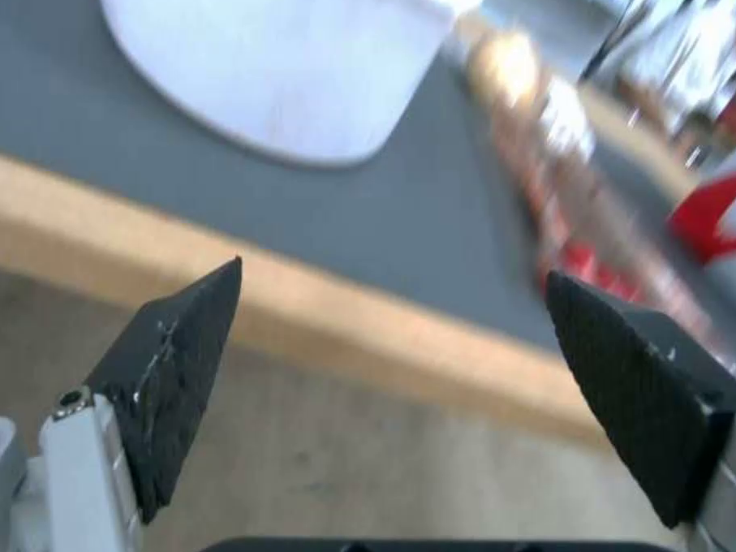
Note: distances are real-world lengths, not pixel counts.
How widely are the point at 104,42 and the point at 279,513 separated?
824mm

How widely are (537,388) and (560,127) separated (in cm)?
31.1

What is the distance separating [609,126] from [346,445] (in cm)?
78.5

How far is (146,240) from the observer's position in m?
0.153

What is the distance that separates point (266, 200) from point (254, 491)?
0.802 metres

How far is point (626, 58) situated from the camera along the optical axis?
1811 millimetres

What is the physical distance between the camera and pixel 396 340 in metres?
0.183

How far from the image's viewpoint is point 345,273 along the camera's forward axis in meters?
0.191

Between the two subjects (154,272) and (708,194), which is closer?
(154,272)

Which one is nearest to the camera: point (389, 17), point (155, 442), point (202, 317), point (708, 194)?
point (155, 442)

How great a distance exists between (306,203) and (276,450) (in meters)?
0.825

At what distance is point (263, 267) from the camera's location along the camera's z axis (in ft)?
0.562

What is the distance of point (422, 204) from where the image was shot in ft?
0.844

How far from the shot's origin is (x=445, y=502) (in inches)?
41.85

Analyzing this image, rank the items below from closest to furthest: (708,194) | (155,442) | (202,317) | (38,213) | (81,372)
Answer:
(155,442), (202,317), (38,213), (708,194), (81,372)

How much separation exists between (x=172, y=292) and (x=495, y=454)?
1249mm

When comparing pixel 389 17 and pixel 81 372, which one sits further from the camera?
pixel 81 372

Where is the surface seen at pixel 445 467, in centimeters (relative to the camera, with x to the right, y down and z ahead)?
(22.2, 40.9, 112.0)

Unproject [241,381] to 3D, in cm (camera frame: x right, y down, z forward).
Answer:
(-31.6, 19.9, 98.2)

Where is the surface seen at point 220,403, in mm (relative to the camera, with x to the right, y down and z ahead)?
(-351, 228, 931)

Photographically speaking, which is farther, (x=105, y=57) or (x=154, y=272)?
(x=105, y=57)

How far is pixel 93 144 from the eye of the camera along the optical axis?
0.538 feet

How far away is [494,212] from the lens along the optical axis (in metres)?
0.299
